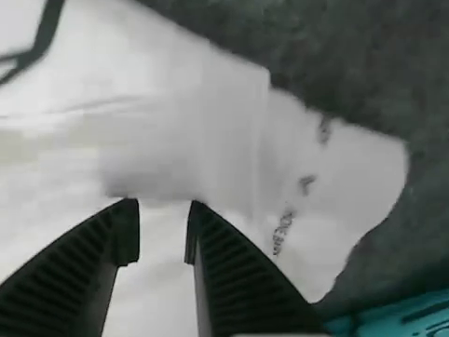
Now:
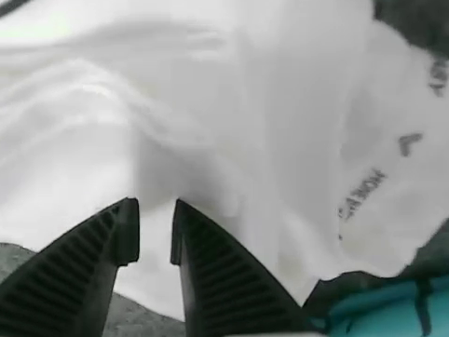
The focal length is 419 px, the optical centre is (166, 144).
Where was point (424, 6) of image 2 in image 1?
[316, 81]
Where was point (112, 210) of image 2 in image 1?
on the gripper
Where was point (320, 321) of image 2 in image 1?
out of view
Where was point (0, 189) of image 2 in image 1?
out of view
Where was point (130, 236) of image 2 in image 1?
on the gripper
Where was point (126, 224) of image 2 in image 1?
on the gripper
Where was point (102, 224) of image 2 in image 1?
on the gripper
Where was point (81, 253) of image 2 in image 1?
on the gripper
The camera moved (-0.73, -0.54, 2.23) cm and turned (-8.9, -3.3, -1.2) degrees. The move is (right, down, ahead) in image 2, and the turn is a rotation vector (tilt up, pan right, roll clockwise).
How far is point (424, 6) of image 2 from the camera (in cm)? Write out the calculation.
In image 1: (316, 81)
Lens distortion: small
Without the rotation = (316, 81) rotated by (8.9, 3.3, 1.2) degrees = (352, 14)
Parallax in x = 352 − 424 = -72 px
Pixels from centre = 352 − 166 = 186 px
Depth = (focal length × move right − pixels from centre × move ahead) / parallax = (419 × (-0.73) − 186 × 2.23) / (-72) = (-305.87 − 414.78) / (-72) = -720.65 / (-72) = 10.0 cm
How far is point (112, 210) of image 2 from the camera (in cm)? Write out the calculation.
In image 1: it moves with the camera, so can't triangulate
Depth by eye ≈ 12.2 cm
